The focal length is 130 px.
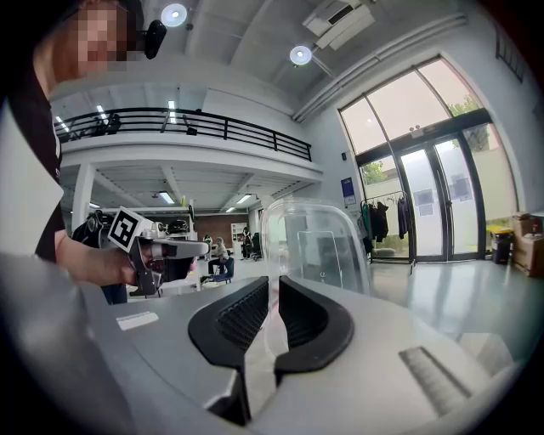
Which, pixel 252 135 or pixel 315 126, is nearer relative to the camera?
pixel 252 135

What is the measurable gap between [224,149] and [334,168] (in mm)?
2744

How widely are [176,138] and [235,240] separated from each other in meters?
4.801

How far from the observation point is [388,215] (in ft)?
7.533

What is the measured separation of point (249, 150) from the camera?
236.5 cm

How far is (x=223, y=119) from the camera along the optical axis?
240.2 cm

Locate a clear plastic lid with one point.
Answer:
(316, 242)

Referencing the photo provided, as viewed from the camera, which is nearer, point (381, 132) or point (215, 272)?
point (381, 132)

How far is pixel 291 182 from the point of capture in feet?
13.811

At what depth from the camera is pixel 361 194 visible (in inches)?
105.58

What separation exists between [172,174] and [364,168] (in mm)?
4636

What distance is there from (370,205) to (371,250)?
988mm

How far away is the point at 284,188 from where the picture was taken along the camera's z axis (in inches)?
186.24

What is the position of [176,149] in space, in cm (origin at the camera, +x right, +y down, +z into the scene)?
(-160.6, -106.0, 168.3)

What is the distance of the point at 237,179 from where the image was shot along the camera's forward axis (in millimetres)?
3519

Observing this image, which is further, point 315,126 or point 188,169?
point 315,126

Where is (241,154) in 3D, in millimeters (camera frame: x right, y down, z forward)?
(-625, -1172, 2330)

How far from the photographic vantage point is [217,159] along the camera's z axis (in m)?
2.058
